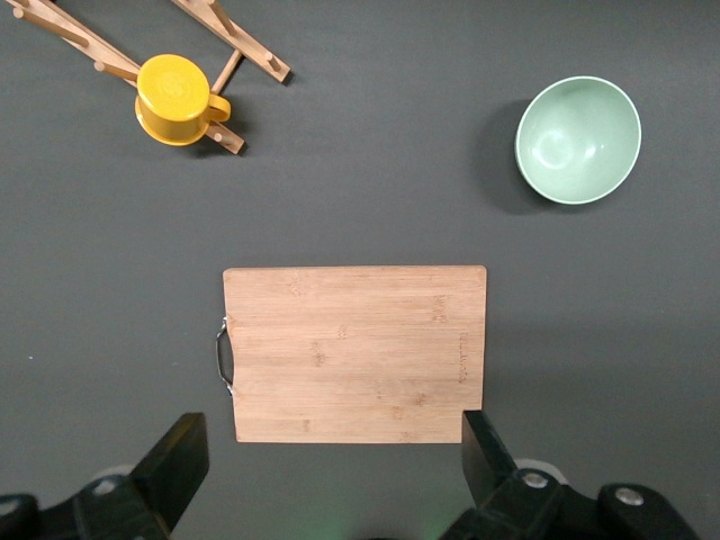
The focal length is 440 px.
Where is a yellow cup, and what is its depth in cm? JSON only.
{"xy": [173, 99], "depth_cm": 42.5}
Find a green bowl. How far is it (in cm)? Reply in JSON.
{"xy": [577, 140], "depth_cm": 51.0}
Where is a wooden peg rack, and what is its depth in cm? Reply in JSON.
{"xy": [243, 51], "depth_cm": 48.9}
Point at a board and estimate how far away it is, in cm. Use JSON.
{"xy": [353, 353], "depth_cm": 56.6}
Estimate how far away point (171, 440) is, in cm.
12.8
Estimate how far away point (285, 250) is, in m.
0.56
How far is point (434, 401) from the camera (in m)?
0.57
